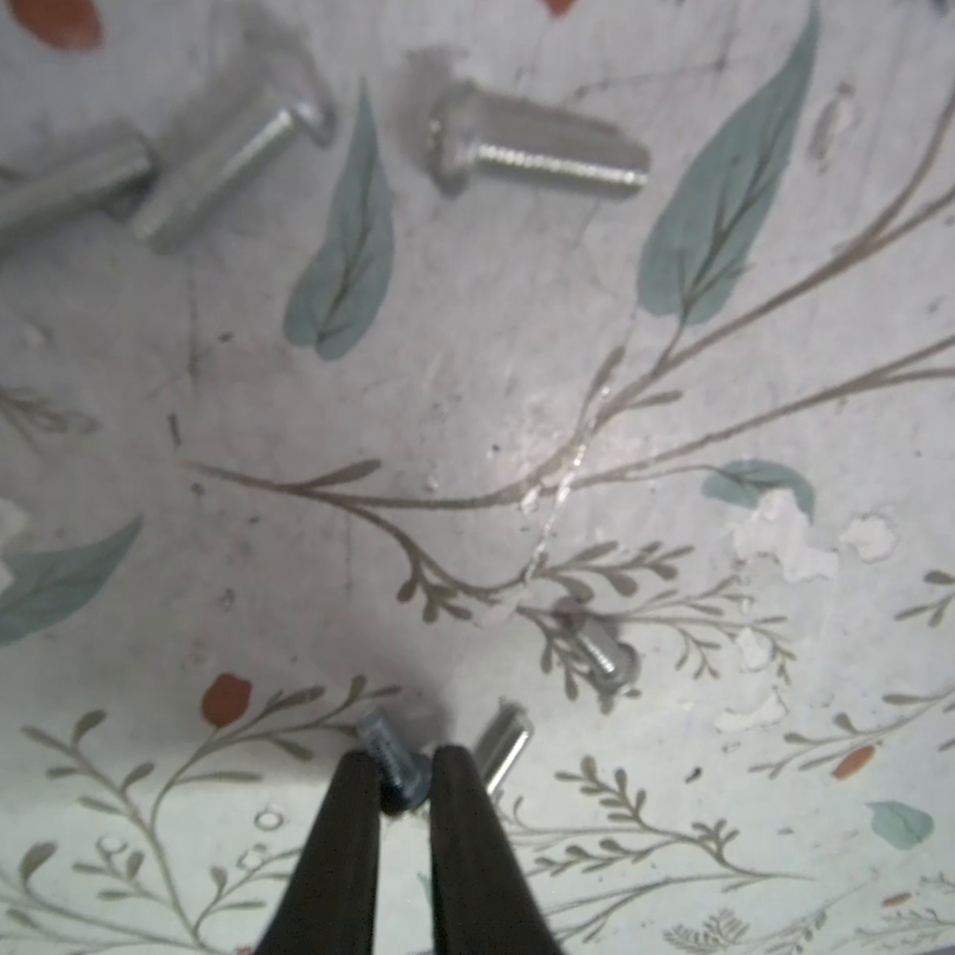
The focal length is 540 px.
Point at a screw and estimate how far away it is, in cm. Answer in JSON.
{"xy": [496, 134], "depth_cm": 5.9}
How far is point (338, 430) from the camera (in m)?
0.07
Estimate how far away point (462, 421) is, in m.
0.07
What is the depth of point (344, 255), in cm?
6.3
